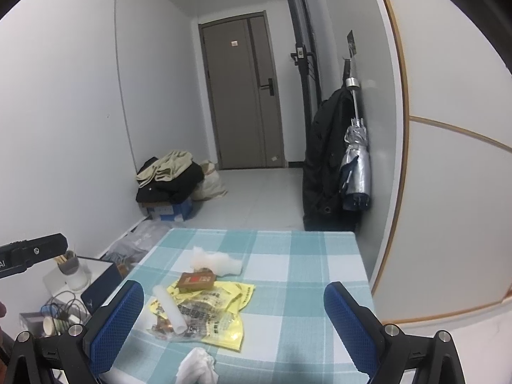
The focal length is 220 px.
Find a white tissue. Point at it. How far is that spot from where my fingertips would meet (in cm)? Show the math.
Where the fingertips would meet: pixel (236, 279), depth ~ 12.9 cm
White tissue: pixel (218, 262), depth ~ 36.0 cm
Ahead = object depth - fingertip depth = 36.0 - 12.9 = 23.1 cm
Right of the fingertips ~ -2.8 cm
Down from the fingertips ~ 3.5 cm
Straight-line distance = sqrt(ahead**2 + right**2 + down**2) = sqrt(23.1**2 + (-2.8)**2 + 3.5**2) = 23.5 cm
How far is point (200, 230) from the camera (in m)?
0.521
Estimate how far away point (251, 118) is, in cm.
238.2
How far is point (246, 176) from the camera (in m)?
2.366
